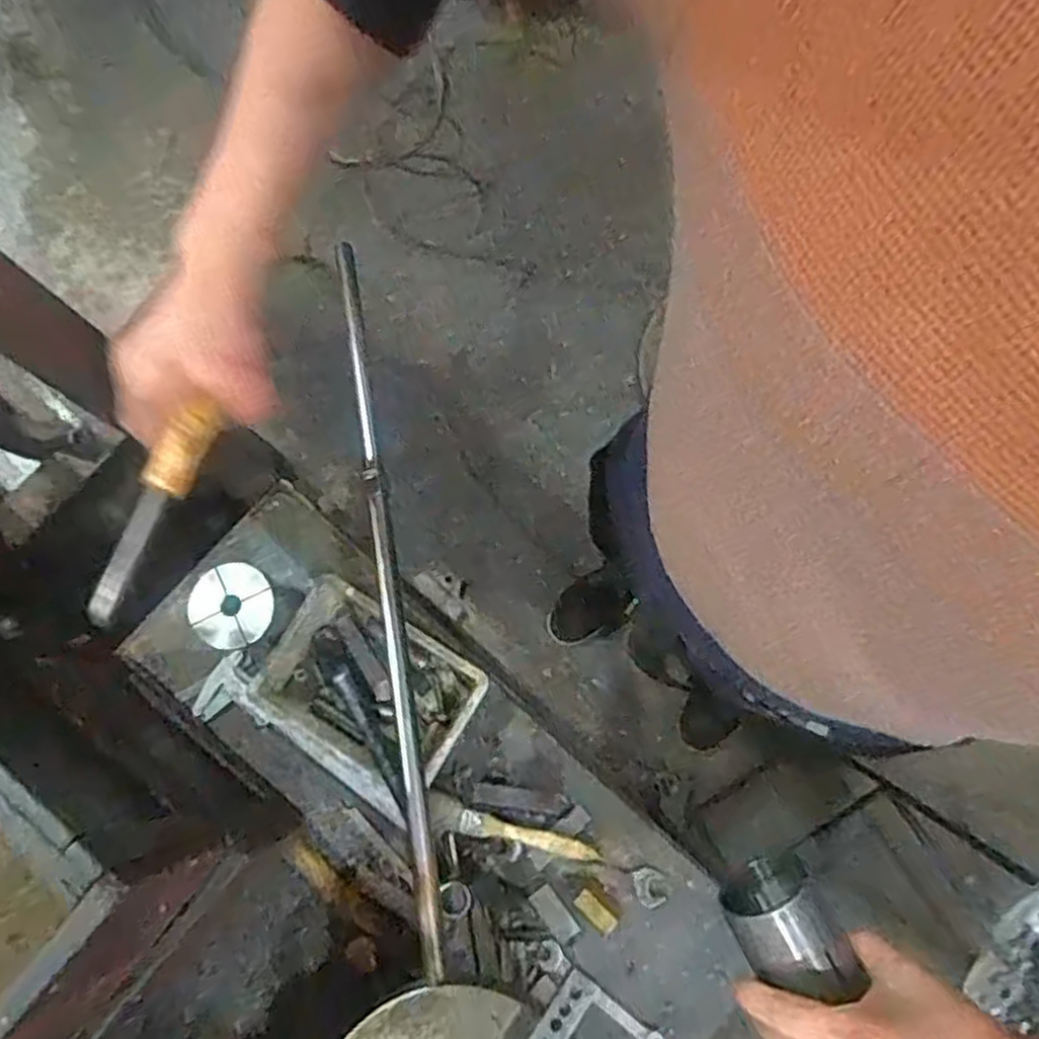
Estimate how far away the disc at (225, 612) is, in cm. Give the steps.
Opposite edges: (231, 562), (231, 652)
Real span ≈ 7.0 cm
Apparent span = 652 - 562 = 90 px
Focal length ≈ 750 px
Depth = focal length * real span / apparent span = 750 * 7.0 / 90 = 58.3 cm
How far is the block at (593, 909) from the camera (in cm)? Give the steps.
Opposite edges: (578, 894), (613, 930)
Real span ≈ 4.1 cm
Apparent span = sqrt((613 - 578)^2 + (930 - 894)^2) = 50 px
Depth = focal length * real span / apparent span = 750 * 4.1 / 50 = 61.5 cm
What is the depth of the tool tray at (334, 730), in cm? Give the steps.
Opposite edges: (279, 639), (451, 755)
Real span ≈ 17.7 cm
Apparent span = sqrt((451 - 279)^2 + (755 - 639)^2) = 207 px
Depth = focal length * real span / apparent span = 750 * 17.7 / 207 = 64.1 cm
